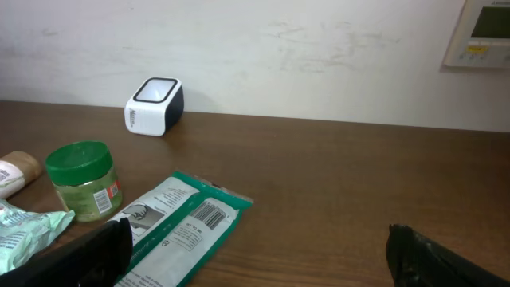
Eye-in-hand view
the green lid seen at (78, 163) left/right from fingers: Left by 0.199 m.
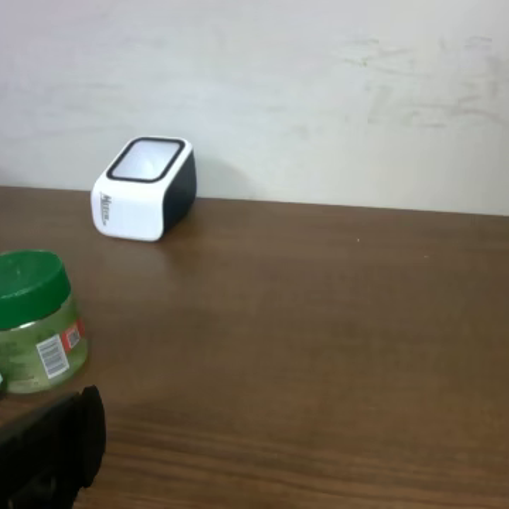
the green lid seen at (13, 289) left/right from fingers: Left by 0.198 m.
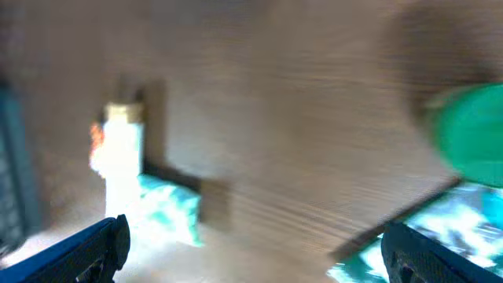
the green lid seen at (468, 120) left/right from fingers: Right by 0.140 m.
